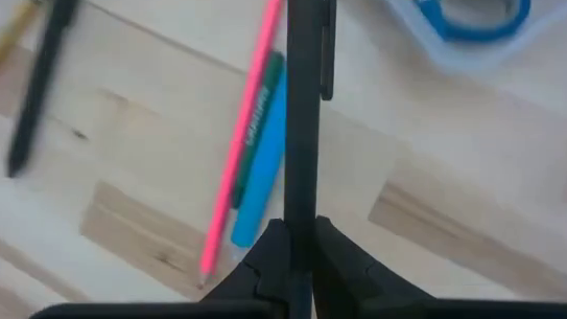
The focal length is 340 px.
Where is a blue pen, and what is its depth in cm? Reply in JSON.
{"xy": [267, 158], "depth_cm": 17.9}
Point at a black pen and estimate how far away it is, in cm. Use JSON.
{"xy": [30, 109], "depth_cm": 21.1}
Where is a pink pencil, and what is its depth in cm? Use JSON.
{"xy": [273, 12], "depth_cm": 18.1}
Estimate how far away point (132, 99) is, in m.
0.20
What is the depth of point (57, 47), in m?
0.21
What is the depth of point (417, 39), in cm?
17.0
